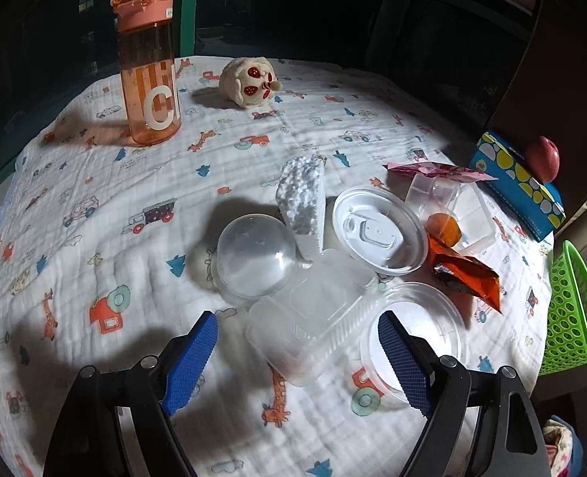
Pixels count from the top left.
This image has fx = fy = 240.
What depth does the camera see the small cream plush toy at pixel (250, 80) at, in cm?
28.9 cm.

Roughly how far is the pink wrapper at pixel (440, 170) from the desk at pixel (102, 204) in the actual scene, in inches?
14.9 in.

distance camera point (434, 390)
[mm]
60 mm.

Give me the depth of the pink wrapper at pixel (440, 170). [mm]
234 mm.

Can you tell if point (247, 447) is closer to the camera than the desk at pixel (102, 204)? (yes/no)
Yes.

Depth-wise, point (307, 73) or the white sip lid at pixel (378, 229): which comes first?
The white sip lid at pixel (378, 229).

